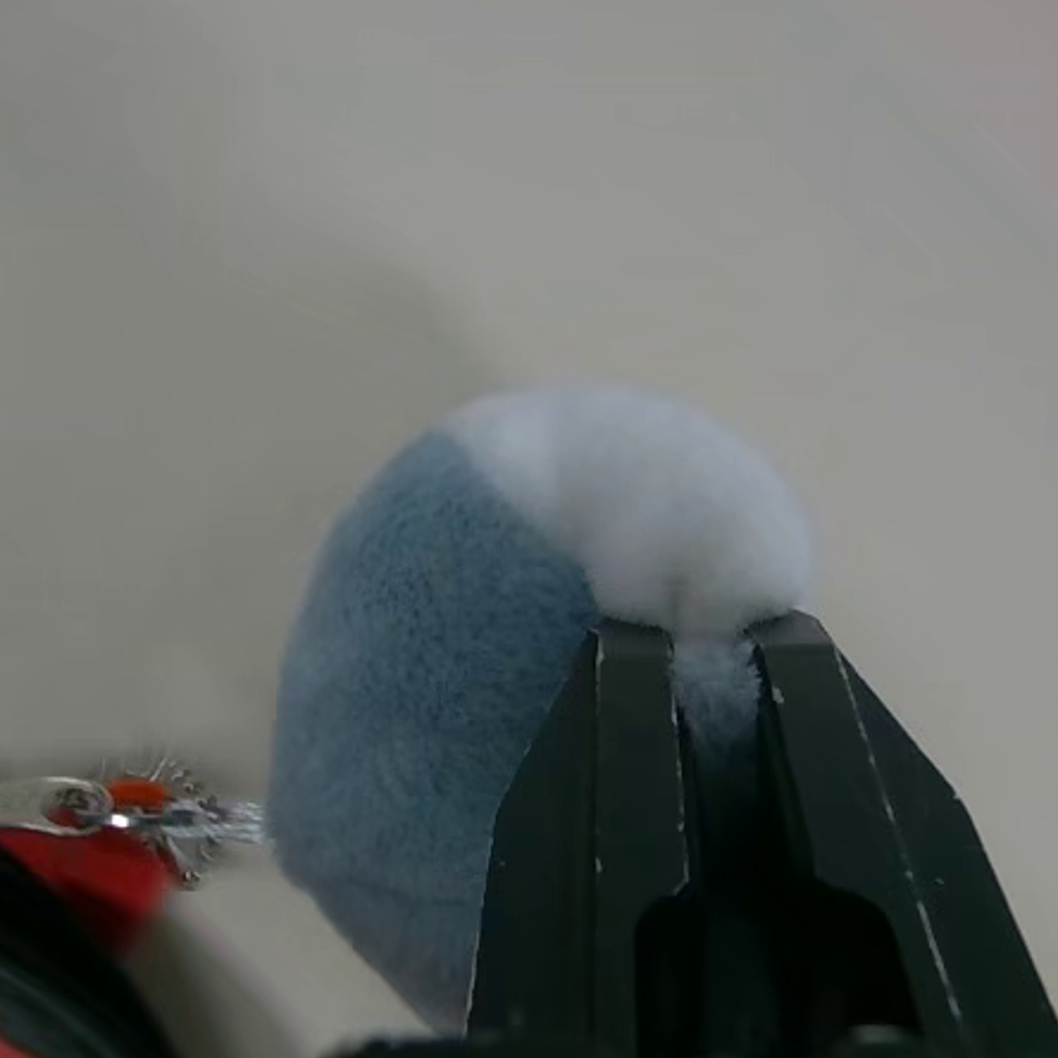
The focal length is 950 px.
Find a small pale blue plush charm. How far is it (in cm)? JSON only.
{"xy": [542, 515], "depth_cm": 9.9}
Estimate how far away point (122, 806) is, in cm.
14.8
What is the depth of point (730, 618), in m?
0.088
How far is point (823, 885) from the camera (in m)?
0.061
